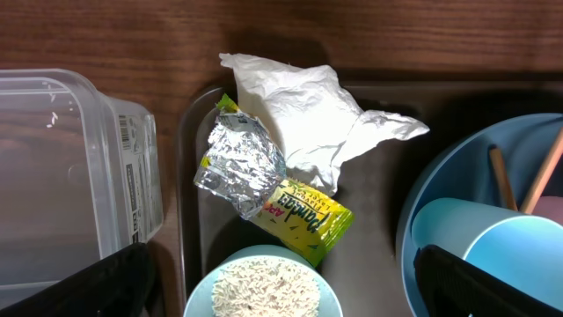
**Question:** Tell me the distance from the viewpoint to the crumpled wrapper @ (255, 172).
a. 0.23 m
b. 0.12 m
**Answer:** a

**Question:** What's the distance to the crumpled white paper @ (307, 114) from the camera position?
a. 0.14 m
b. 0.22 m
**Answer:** b

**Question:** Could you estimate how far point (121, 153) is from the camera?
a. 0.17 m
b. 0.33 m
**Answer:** a

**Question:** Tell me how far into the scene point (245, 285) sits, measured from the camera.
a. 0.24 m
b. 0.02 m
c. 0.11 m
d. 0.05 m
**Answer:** a

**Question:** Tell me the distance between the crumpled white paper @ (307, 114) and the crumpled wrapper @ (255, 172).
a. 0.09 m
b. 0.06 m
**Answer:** b

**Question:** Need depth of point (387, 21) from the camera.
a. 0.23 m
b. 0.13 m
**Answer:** a

